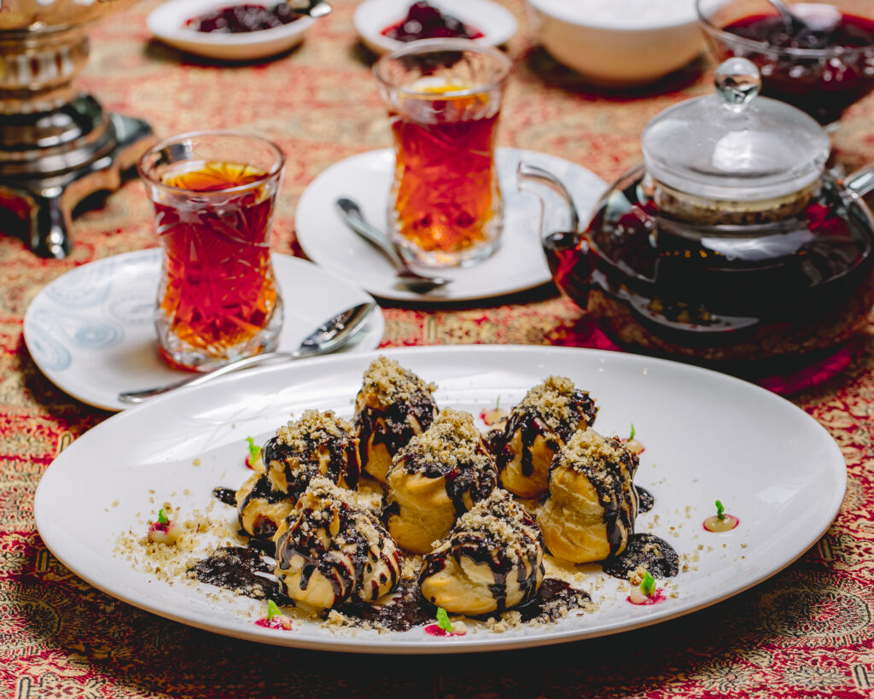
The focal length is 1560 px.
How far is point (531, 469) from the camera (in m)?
0.58
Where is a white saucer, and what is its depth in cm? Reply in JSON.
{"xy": [121, 324], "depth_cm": 69.3}
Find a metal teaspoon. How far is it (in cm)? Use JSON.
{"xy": [306, 347], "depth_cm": 67.1}
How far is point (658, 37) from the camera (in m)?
0.87
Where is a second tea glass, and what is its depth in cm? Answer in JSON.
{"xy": [214, 247], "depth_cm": 65.4}
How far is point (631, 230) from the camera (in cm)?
65.2
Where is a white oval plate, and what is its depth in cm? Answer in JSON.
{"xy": [627, 389], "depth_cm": 62.2}
